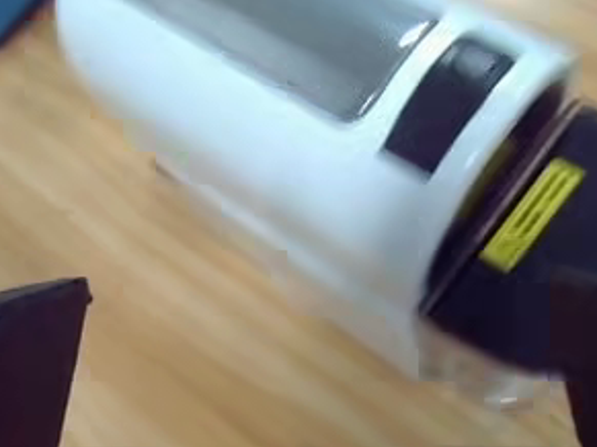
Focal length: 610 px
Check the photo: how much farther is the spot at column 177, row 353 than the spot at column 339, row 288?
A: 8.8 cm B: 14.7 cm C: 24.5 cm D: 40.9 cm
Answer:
B
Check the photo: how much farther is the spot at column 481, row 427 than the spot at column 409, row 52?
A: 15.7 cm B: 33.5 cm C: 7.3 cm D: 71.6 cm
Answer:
A
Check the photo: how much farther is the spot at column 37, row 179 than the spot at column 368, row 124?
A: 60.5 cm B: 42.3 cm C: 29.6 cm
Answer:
C
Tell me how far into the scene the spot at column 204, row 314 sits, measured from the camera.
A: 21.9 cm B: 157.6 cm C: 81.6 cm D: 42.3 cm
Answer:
D
